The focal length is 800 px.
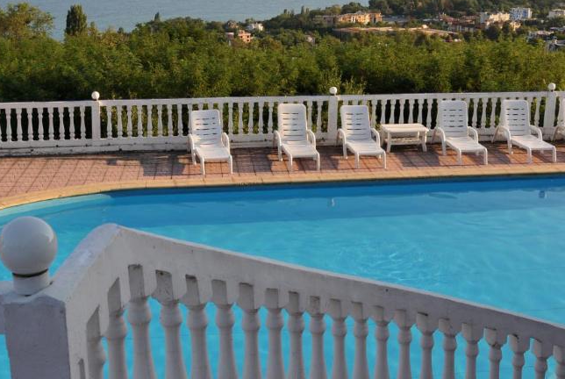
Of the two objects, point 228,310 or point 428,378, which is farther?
point 428,378

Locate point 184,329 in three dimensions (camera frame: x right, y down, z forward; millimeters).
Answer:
(-769, 1099, 6335)

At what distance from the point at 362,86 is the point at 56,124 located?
491cm

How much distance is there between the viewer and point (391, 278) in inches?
303

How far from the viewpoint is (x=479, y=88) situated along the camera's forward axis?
13.0 metres

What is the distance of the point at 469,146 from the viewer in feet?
35.2

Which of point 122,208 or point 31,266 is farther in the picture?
point 122,208

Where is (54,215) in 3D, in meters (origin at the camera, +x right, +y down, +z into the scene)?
(-2.62, 0.30, 9.25)

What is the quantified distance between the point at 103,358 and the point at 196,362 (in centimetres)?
64

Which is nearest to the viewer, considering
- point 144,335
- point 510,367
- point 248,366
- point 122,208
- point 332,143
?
point 144,335

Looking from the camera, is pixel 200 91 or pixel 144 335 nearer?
pixel 144 335

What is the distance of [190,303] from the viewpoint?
8.45 ft

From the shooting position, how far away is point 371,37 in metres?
17.5

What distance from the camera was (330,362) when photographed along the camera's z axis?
6094 millimetres

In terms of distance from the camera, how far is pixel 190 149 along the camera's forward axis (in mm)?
10760

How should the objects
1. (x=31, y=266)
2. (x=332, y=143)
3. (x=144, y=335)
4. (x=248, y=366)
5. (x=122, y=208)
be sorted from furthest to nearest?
(x=332, y=143), (x=122, y=208), (x=248, y=366), (x=144, y=335), (x=31, y=266)

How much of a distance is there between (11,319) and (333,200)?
837 centimetres

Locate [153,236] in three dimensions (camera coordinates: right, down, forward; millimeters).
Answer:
(-380, 137, 2361)

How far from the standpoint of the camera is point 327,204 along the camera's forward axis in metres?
9.81

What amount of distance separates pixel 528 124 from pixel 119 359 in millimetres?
10011

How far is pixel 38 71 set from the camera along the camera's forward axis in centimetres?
1253

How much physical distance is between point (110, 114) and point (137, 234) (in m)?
8.91

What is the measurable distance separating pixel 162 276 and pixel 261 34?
88.2 ft
